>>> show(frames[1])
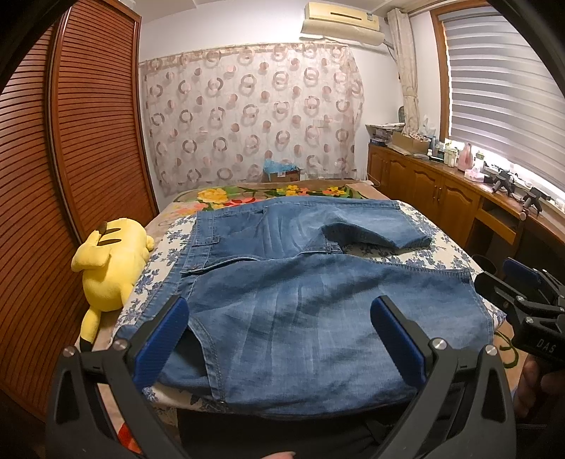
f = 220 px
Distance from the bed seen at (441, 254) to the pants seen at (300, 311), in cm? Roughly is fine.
34 cm
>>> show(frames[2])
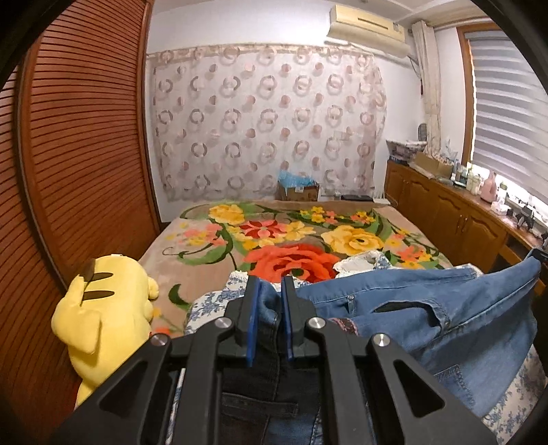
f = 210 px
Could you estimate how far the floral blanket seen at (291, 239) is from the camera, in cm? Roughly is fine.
102 cm
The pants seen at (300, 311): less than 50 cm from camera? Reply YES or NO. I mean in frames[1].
YES
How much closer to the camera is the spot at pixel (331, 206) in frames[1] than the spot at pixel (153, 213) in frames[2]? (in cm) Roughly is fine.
50 cm
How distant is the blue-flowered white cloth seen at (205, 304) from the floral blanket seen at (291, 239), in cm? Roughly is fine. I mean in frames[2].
74 cm
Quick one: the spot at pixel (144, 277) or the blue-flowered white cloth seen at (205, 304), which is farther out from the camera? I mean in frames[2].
The spot at pixel (144, 277)
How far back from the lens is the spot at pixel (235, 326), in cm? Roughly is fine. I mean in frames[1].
21 cm
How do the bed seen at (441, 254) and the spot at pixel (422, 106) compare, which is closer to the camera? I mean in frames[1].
The bed seen at (441, 254)
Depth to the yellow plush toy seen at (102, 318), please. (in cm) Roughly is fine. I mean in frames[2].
32 cm
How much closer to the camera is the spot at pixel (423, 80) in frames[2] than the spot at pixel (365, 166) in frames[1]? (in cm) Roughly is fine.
100 cm
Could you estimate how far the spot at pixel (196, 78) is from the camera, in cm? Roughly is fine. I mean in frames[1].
162 cm
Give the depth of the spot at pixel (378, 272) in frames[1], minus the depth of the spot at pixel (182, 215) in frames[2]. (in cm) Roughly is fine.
-86 cm
